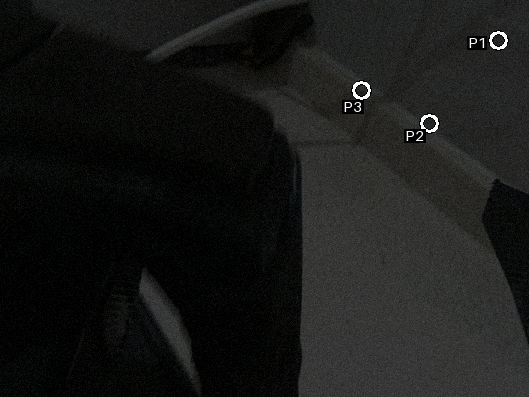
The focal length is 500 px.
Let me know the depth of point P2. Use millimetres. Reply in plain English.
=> Seen from the camera, point P2 lies at a depth of 410 mm.
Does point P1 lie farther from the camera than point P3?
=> No.
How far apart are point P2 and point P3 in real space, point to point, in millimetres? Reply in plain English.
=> Measured point to point, point P2 and point P3 are 67 mm apart.
